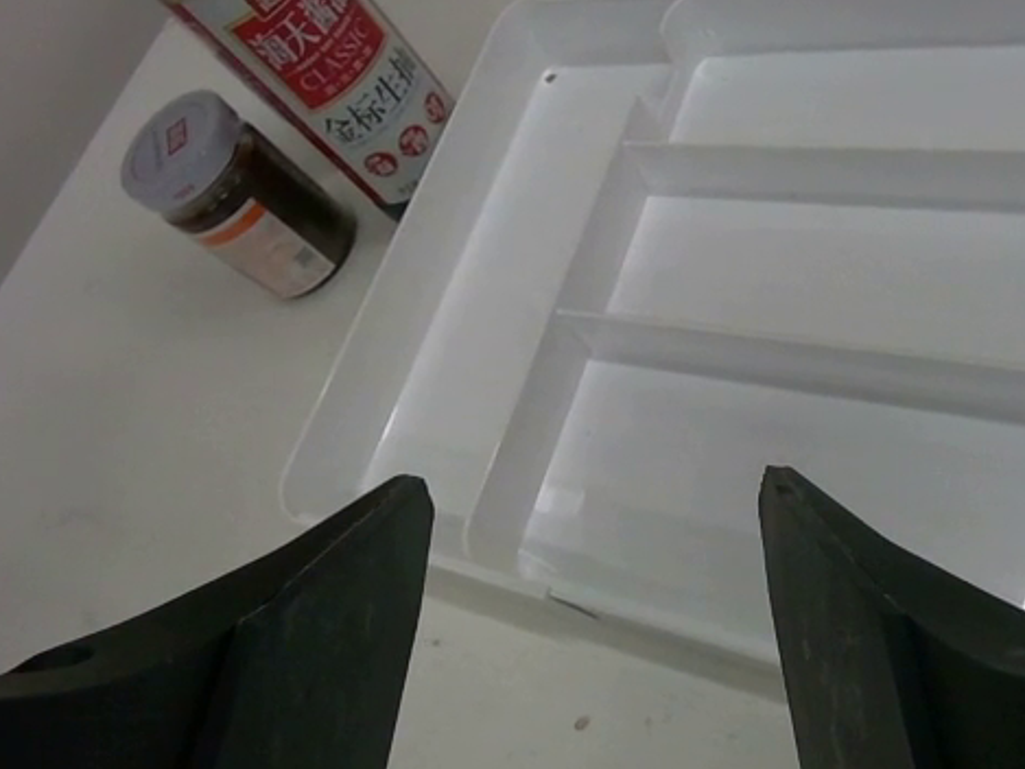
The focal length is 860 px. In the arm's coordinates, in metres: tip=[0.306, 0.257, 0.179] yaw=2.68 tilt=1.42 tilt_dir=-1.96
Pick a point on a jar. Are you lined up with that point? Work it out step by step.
Jar: at (204, 169)
Spot straight below the gripper: (805, 666)
Offset right in the image: about -0.220 m
Offset up in the image: about 0.213 m
Image right, in the arm's axes = (cos(yaw), sin(yaw)) = (cos(2.68), sin(2.68)) = (-0.895, 0.445)
Image up, in the arm's axes = (-sin(yaw), cos(yaw)) = (-0.445, -0.895)
Move = offset right * image right + offset up * image up = -0.220 * (-0.895, 0.445) + 0.213 * (-0.445, -0.895) = (0.102, -0.289) m
New position = tip + move = (0.306, 0.257) + (0.102, -0.289) = (0.408, -0.032) m
Distance to move = sqrt(0.102^2 + (-0.289)^2) = 0.306 m
Lined up (within 0.02 m)? 0.306 >= 0.02, so no
